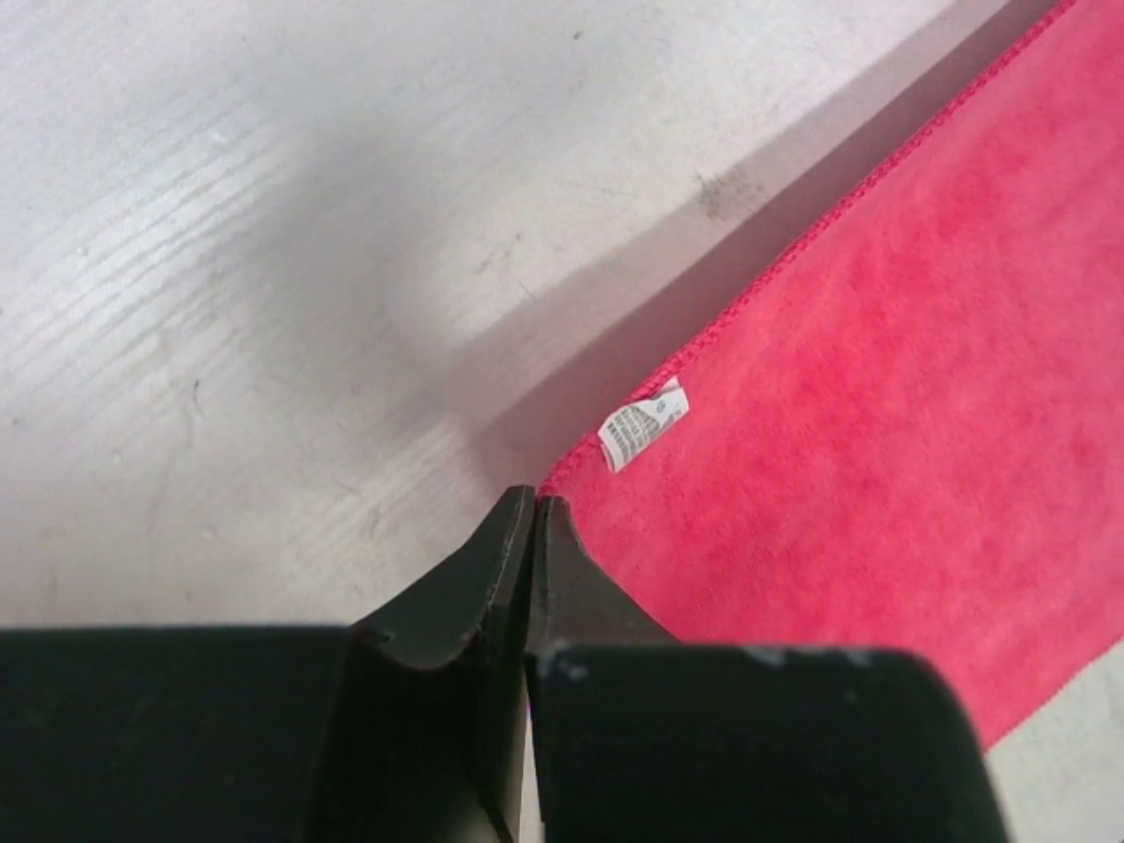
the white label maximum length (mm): 24
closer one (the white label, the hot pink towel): white label
